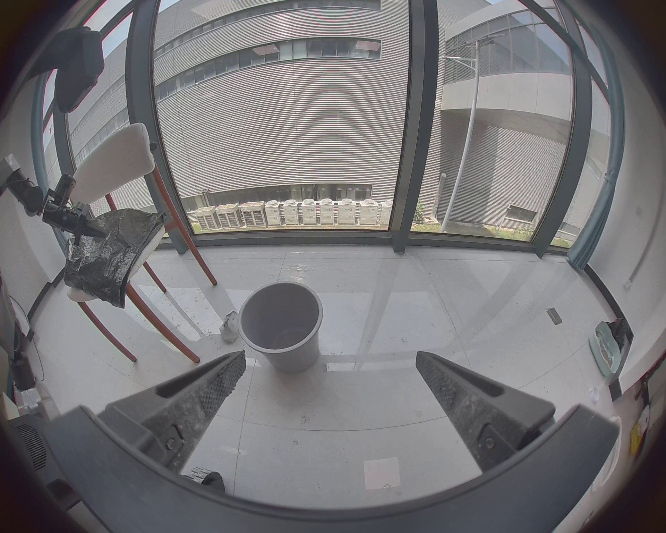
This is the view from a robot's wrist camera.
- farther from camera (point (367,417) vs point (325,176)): point (325,176)
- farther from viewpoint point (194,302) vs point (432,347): point (194,302)
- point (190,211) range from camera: 38.9 inches
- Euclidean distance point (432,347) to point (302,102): 46.8 inches
